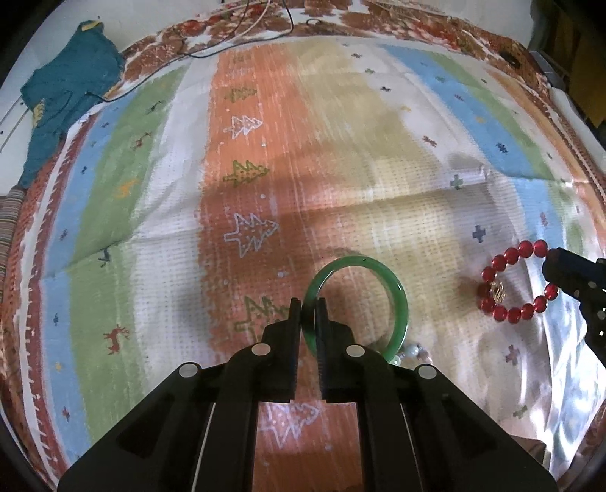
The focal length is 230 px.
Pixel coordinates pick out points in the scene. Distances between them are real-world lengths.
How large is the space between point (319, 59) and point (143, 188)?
31.2 cm

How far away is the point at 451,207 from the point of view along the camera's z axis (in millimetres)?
175

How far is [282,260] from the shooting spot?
0.534ft

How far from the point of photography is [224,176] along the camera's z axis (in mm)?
192

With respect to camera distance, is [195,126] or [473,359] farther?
[195,126]

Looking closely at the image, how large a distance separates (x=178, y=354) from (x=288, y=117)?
24.3 centimetres

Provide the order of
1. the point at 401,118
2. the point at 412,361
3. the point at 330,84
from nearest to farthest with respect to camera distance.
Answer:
the point at 412,361, the point at 401,118, the point at 330,84

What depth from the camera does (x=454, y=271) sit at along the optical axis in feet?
0.514

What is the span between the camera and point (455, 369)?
0.130m

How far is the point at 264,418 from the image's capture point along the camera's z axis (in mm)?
118

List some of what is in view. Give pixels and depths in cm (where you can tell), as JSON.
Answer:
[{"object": "green bangle", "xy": [394, 291]}, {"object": "striped cloth", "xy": [265, 159], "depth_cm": 19.8}, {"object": "red bead bracelet", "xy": [508, 261]}]

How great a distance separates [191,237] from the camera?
0.168m

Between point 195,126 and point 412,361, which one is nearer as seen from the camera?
point 412,361

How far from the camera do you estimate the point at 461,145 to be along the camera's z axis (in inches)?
8.09

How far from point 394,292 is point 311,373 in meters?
0.075

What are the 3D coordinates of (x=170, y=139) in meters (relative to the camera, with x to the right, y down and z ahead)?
(-0.159, -0.129, 0.215)

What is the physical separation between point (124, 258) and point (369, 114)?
0.287 meters

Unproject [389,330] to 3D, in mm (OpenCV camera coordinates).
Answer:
(56, 55, 145)
